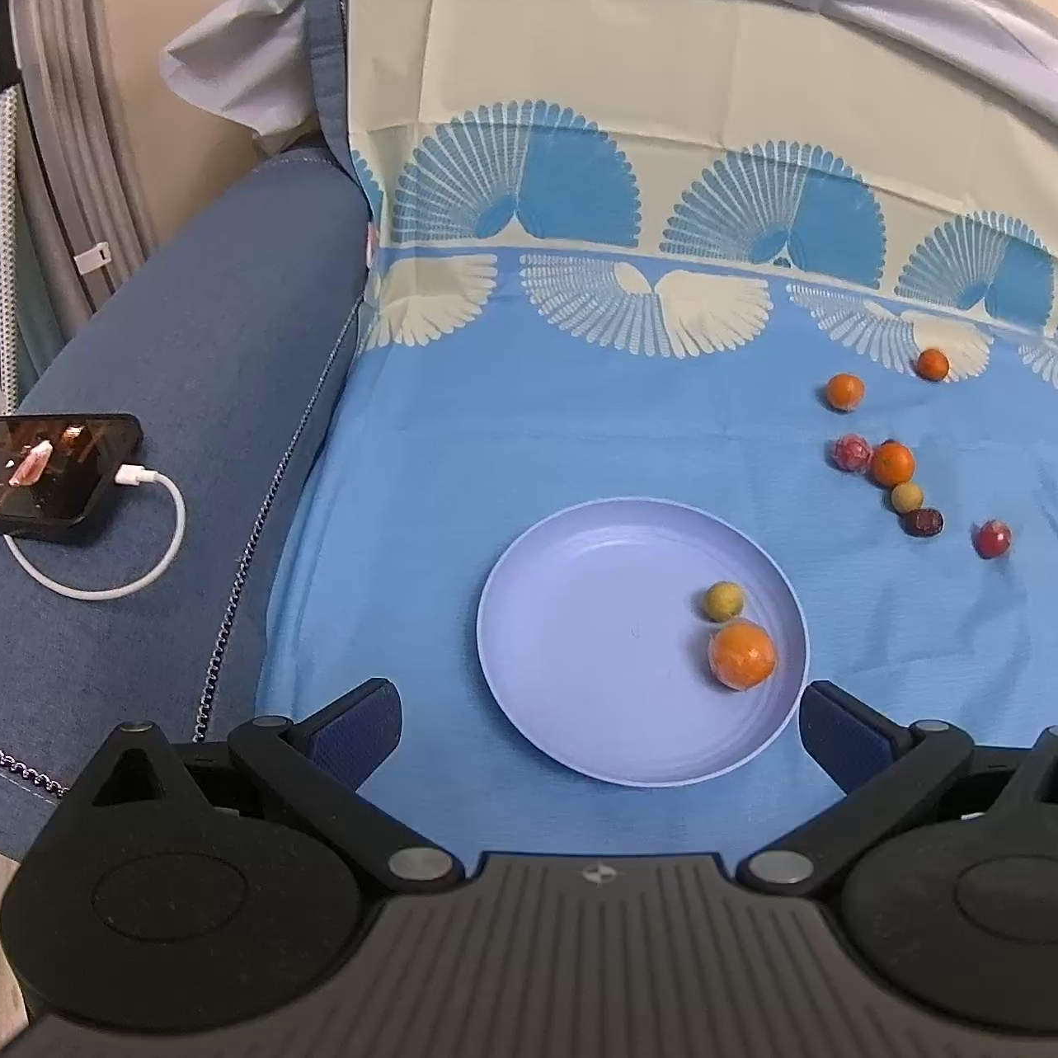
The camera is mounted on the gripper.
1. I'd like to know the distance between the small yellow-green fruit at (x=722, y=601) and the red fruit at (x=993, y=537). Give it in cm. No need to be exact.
25 centimetres
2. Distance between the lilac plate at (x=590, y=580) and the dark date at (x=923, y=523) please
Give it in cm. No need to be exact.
27 centimetres
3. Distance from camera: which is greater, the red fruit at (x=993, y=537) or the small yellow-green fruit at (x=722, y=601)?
The red fruit
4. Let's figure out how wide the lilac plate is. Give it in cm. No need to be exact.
20 centimetres
